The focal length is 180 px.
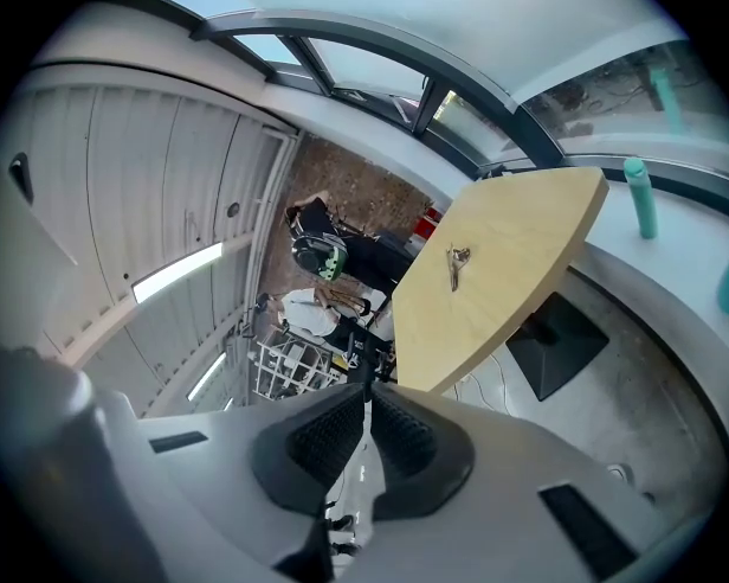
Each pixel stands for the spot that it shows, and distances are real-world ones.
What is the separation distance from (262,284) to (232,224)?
4.934 feet

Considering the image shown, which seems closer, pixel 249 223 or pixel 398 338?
pixel 398 338

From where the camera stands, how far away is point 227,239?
248.0 cm

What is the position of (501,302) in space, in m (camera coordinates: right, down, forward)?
(0.235, 0.019, 0.263)

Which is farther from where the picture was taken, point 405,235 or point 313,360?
point 313,360

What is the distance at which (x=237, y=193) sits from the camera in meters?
2.124

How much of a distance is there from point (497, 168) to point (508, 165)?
0.097 metres

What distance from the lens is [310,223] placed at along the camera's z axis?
1471mm

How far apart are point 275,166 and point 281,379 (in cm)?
479.7

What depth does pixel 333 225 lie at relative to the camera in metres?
1.511

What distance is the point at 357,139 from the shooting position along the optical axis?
131.4 centimetres

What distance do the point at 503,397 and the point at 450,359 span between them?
79.1 centimetres

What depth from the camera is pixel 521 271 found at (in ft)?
0.799

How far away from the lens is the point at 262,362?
4.001m

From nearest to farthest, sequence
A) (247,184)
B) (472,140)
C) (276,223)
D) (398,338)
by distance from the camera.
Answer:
1. (398,338)
2. (472,140)
3. (247,184)
4. (276,223)

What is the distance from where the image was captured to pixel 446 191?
1.430 m

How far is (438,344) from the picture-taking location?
0.378 meters

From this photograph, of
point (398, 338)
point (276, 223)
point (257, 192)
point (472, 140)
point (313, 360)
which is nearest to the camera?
point (398, 338)

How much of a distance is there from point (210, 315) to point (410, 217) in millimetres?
4000

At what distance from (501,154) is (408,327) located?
1604 millimetres

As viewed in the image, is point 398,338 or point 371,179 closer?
point 398,338

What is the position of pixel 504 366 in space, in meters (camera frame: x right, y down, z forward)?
(0.771, 0.414, 0.789)

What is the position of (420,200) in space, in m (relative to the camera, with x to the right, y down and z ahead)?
(0.853, -1.387, 2.498)
